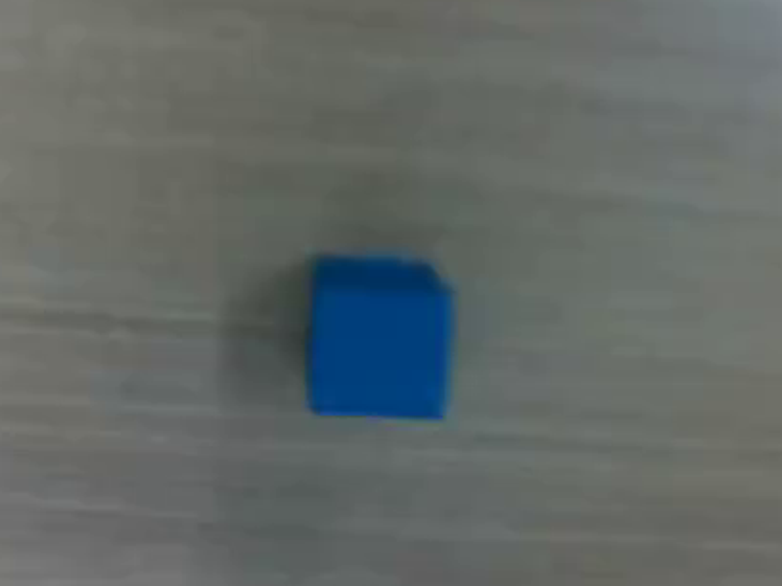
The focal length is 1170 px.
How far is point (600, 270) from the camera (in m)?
0.24
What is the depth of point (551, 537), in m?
0.26
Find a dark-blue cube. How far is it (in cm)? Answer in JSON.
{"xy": [382, 313], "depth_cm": 21.7}
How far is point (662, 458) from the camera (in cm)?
25.2
